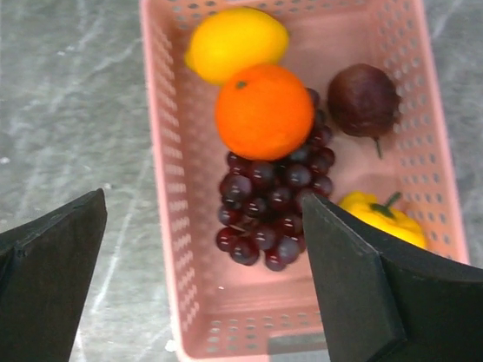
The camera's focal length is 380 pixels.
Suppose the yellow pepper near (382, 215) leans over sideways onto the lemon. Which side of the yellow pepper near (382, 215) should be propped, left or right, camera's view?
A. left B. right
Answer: A
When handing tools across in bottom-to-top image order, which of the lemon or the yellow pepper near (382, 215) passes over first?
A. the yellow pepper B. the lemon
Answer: A
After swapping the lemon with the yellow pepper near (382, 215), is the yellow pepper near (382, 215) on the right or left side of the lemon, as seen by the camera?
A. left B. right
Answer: A
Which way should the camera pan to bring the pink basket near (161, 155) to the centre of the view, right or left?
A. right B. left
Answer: B
